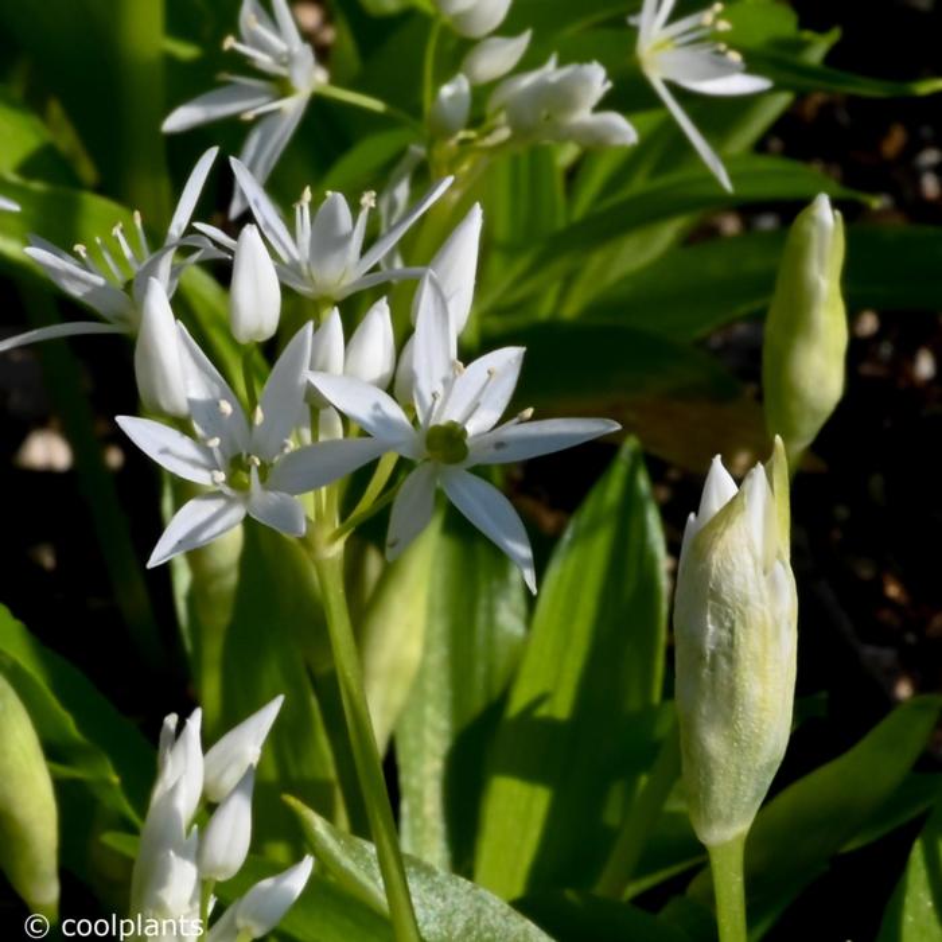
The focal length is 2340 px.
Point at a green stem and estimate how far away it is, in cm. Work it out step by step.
Location: (365, 743)
Opposite edges: (324, 549), (405, 941)
Size in the image = √((405 − 324)² + (941 − 549)²) = 400 px
Real size ≈ 2.6 cm
Distance = focal length × real size ÷ size in the image = 2340 × 2.6 ÷ 400 = 15.2 cm
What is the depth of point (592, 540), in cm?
21.2
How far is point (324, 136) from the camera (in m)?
0.244
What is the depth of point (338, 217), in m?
0.164
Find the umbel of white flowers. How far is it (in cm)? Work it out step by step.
Location: (222, 840)
Opposite edges: (198, 711), (211, 939)
Size in the image = √((211 − 198)² + (939 − 711)²) = 228 px
Real size ≈ 1.4 cm
Distance = focal length × real size ÷ size in the image = 2340 × 1.4 ÷ 228 = 14.4 cm
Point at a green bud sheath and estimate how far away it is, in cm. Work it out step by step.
Location: (735, 646)
Opposite edges: (719, 844), (779, 440)
Size in the image = √((779 − 719)² + (844 − 440)²) = 408 px
Real size ≈ 2.6 cm
Distance = focal length × real size ÷ size in the image = 2340 × 2.6 ÷ 408 = 14.9 cm
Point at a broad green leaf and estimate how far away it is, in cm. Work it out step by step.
Location: (580, 693)
Opposite edges: (532, 891), (637, 447)
Size in the image = √((637 − 532)² + (891 − 447)²) = 456 px
Real size ≈ 4.0 cm
Distance = focal length × real size ÷ size in the image = 2340 × 4.0 ÷ 456 = 20.5 cm
